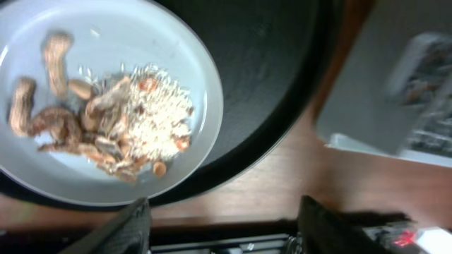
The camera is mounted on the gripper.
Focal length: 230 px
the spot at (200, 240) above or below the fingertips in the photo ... below
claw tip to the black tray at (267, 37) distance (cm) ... 18.3
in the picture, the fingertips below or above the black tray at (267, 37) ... below
